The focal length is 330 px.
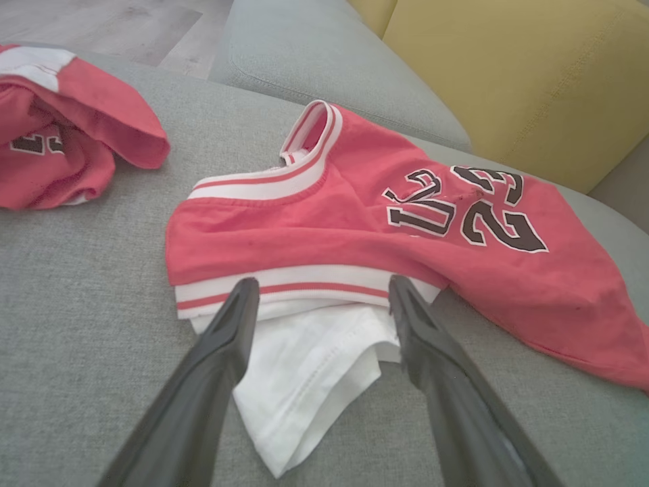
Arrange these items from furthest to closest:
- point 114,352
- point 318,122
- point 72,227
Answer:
point 318,122
point 72,227
point 114,352

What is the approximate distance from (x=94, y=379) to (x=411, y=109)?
2.252 ft

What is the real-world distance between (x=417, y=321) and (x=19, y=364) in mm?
154

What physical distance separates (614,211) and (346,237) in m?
0.69

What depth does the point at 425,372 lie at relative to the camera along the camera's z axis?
0.08 meters

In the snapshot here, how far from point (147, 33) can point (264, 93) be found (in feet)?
4.47

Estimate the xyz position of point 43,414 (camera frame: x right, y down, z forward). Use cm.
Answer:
(-10.8, 6.6, 11.7)

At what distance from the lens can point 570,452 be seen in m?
0.19

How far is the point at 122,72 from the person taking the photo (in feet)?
1.07

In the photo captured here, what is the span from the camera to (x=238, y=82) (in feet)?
1.84

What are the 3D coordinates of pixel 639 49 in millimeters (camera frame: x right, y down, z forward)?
(569, -352, 579)

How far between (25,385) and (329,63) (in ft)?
2.27

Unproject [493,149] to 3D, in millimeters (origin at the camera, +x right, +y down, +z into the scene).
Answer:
(374, -208, 738)

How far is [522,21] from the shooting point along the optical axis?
72.3cm

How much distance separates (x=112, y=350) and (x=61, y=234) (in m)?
0.07

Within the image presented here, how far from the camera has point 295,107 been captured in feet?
1.34

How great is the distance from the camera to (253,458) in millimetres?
134

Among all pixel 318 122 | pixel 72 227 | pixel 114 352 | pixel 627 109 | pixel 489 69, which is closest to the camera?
pixel 114 352

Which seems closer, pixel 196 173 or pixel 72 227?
pixel 72 227

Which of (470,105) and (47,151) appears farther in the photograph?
(470,105)

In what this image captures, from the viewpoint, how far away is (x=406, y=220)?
0.711 ft

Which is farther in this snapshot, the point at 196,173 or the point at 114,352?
the point at 196,173

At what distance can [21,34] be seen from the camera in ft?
3.61
